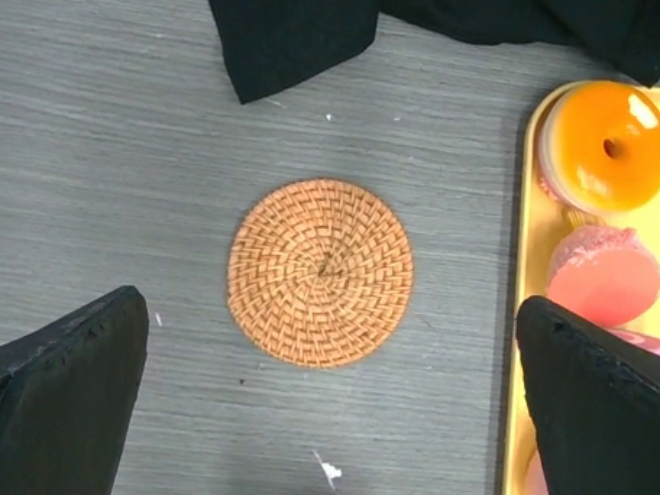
(1) Which of these is tinier in real life, the round woven rattan coaster at <319, 261> or the glossy orange donut?
Solution: glossy orange donut
(2) For a robot that picked up the round woven rattan coaster at <319, 261>, which way would it carry it to reach the glossy orange donut, left or right in the frame?
Solution: right
(3) Tell me: right or left, which way does the pink round sweet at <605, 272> have to move to be centred across the width of the photo?
Solution: left
(4) In the image, does the glossy orange donut appear up or down from the pink round sweet?
Solution: up
(5) Image-space vertical direction needed to move the glossy orange donut onto the round woven rattan coaster at <319, 261>: up or down?
Solution: down
